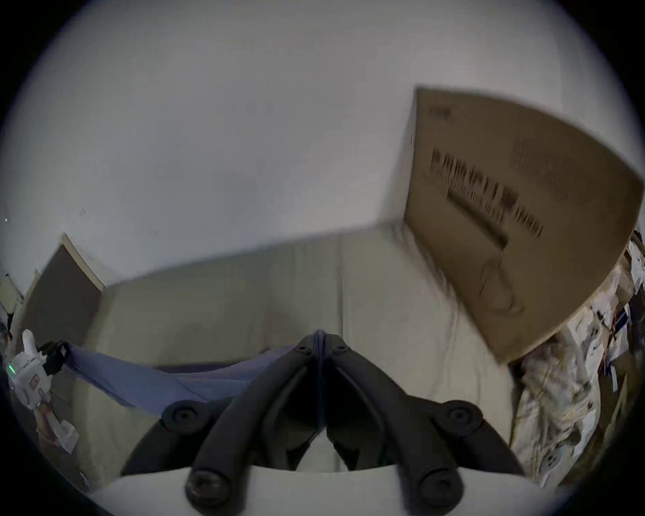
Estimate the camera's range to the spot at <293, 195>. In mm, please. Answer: about 561 mm
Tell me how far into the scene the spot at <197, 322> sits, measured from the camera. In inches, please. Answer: about 16.7 in
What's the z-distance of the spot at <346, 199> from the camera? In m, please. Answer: about 0.608 m
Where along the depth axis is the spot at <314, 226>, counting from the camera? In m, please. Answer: about 0.654 m
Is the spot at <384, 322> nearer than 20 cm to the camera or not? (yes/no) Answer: no
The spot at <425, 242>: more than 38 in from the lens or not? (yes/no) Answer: no
